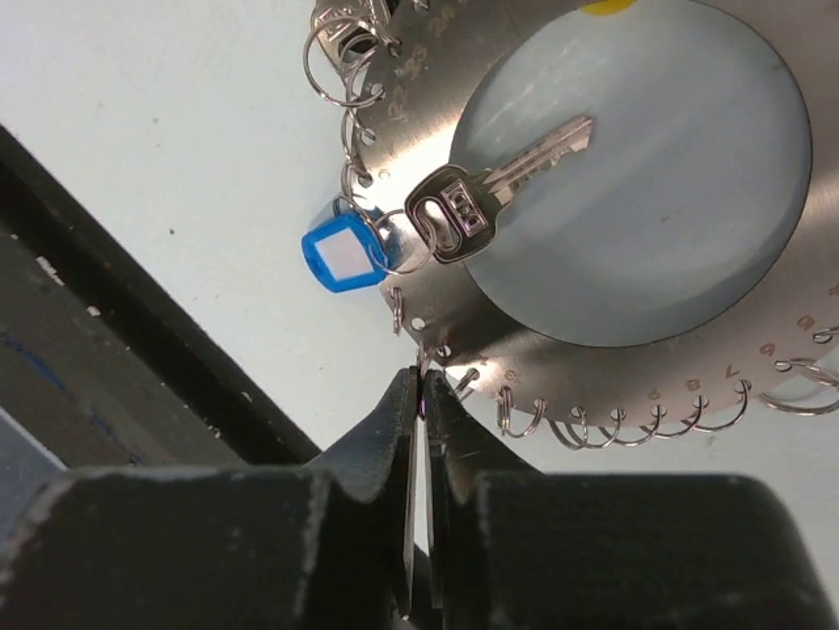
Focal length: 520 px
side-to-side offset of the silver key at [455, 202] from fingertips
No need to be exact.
right by 1 cm
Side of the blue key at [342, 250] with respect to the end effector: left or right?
left
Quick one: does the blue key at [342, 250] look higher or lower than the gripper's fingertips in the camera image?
higher
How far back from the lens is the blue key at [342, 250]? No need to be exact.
16 cm
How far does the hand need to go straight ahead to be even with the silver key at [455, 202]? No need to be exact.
3 cm
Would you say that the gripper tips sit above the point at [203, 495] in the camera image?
yes
